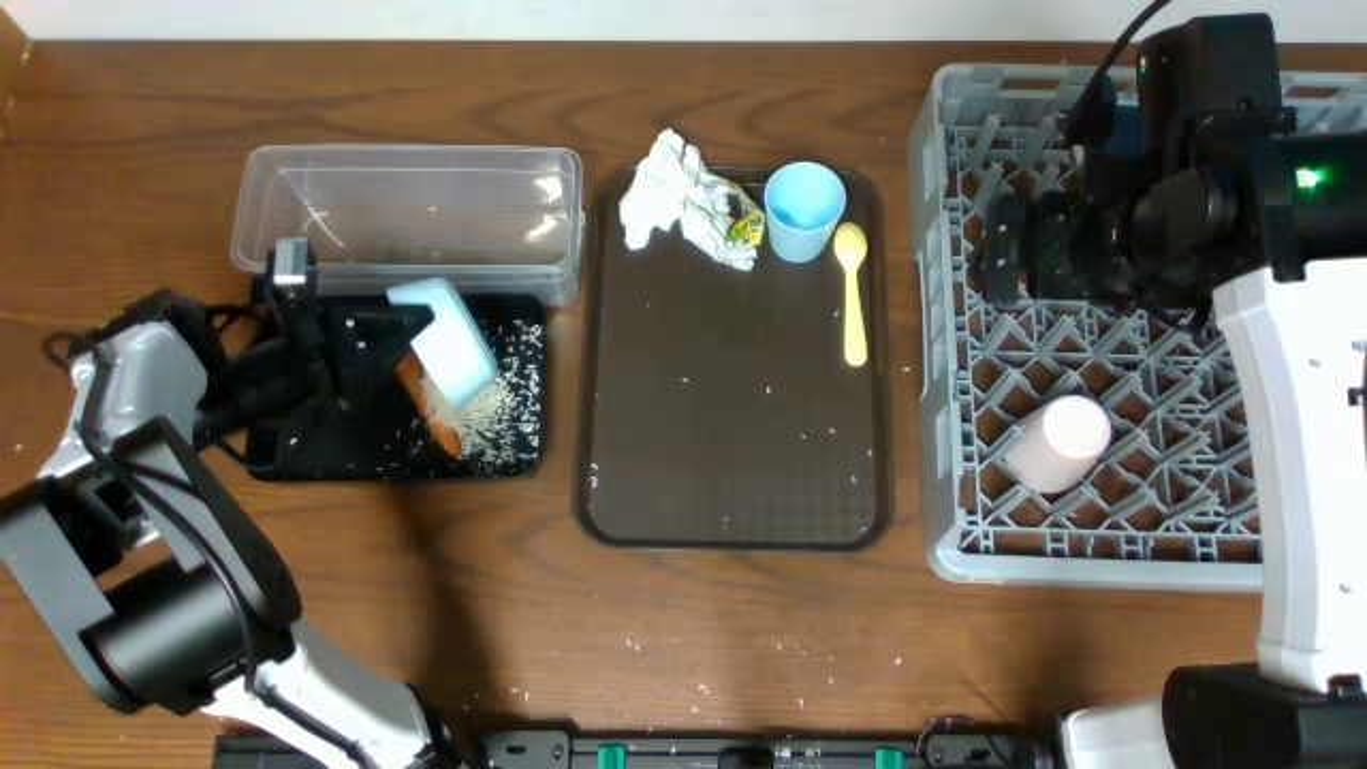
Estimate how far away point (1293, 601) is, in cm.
41.5
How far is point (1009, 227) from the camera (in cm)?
60.7
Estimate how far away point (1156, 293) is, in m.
0.599
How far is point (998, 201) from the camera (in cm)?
60.6
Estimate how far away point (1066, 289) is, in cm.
59.0
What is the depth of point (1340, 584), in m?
0.395
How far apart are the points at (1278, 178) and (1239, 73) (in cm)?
8.8
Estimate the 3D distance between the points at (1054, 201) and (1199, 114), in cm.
12.2
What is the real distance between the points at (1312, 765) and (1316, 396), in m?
0.148
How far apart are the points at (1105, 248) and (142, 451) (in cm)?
52.2
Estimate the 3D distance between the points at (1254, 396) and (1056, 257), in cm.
17.5
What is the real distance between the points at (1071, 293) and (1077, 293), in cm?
0.4
